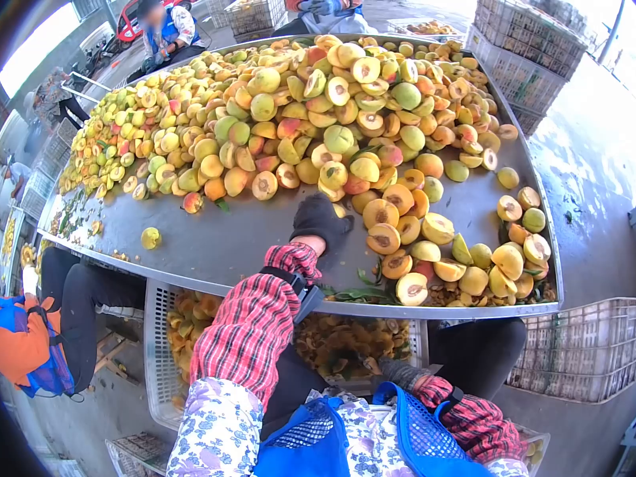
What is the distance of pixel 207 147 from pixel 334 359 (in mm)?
630

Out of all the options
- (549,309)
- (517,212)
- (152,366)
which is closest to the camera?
(549,309)

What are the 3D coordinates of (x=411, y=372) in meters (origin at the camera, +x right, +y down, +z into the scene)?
(0.158, 0.236, 0.358)

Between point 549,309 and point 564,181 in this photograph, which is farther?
point 564,181

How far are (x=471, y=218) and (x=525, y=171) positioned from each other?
0.859 ft

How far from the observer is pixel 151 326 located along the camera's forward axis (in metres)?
0.621

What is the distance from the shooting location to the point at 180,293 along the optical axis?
31.12 inches

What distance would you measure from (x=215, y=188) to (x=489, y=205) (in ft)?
2.199

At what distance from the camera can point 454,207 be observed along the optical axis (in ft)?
1.617

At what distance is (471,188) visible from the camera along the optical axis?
20.02 inches

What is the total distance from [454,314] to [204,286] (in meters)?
0.465

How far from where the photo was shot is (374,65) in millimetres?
410

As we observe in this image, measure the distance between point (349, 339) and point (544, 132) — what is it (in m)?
1.896

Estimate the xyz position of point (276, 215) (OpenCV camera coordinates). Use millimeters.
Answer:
(-95, -52, 549)

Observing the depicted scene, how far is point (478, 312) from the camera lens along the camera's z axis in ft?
1.162

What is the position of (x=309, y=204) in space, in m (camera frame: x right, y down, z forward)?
(-0.015, -0.062, 0.453)

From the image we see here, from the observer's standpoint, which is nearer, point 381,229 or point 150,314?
point 381,229

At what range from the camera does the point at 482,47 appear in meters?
0.644

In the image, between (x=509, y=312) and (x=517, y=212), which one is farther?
(x=517, y=212)

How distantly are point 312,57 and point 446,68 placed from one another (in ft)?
1.637

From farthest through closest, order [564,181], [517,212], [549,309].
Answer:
[564,181]
[517,212]
[549,309]

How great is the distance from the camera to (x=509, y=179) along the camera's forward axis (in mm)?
471

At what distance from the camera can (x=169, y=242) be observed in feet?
1.822
